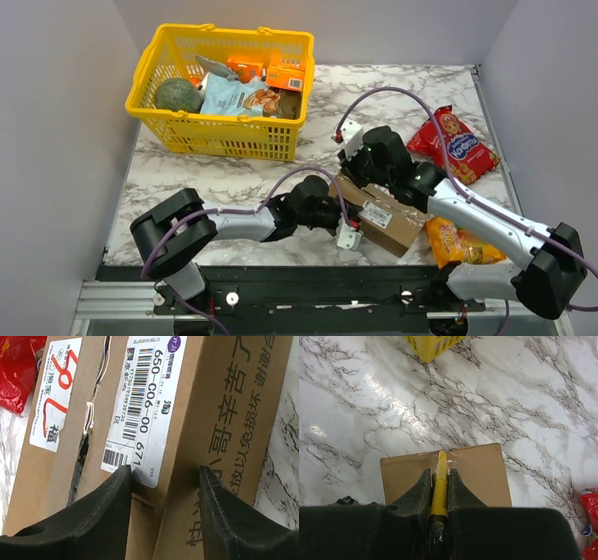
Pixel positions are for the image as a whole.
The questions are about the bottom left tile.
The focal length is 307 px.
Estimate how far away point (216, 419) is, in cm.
14.6
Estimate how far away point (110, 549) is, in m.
0.096
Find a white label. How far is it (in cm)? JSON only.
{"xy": [146, 400], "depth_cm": 14.5}
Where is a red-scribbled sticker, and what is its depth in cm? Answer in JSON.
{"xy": [56, 393], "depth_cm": 20.0}
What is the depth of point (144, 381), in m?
0.148
